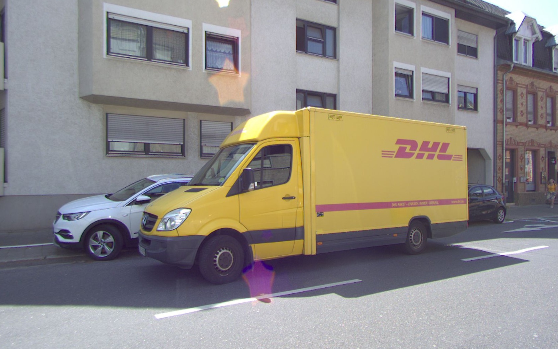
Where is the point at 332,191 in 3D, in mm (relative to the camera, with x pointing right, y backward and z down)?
(922, -6160, 277)

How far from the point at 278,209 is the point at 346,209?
140 centimetres

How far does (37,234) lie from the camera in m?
8.72

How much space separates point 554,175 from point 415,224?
22.3 metres

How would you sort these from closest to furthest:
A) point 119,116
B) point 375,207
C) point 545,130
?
point 375,207 < point 119,116 < point 545,130

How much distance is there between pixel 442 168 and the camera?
7852 mm

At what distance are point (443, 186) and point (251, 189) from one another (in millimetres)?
4727

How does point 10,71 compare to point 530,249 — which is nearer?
point 530,249

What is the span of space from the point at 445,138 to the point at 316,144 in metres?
3.57

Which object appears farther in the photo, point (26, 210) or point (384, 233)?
point (26, 210)

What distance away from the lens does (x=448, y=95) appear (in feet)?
58.0

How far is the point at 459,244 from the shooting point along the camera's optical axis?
27.0ft

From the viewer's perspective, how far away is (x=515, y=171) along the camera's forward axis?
2151 centimetres

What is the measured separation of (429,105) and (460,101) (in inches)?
155

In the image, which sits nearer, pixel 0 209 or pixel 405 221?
pixel 405 221

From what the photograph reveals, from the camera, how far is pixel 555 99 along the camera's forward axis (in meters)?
23.9

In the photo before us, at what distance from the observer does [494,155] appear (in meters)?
20.5

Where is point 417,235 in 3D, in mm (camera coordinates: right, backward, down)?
(2903, -7533, 1226)

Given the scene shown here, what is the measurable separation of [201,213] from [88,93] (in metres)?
7.03

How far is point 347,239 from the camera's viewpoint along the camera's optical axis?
6307 mm

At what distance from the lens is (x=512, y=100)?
70.3 feet

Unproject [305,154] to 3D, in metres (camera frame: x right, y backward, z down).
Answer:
(0.43, -5.89, -0.32)

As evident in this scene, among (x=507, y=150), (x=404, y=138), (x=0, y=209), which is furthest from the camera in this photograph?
(x=507, y=150)
